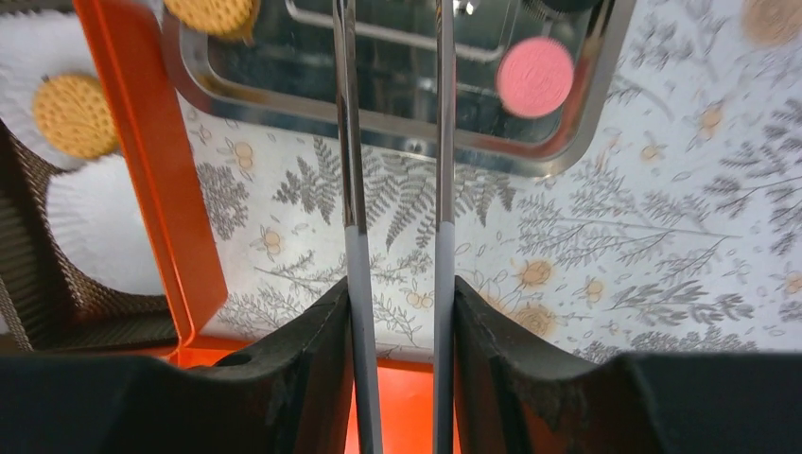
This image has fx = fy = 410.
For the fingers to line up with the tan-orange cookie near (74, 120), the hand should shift 7.6 inches left.
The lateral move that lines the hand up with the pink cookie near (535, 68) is 3.1 inches right.
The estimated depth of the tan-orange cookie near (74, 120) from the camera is 9.3 inches.
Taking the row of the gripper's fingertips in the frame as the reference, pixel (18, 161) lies above it.
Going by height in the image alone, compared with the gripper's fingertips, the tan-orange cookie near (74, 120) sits higher.
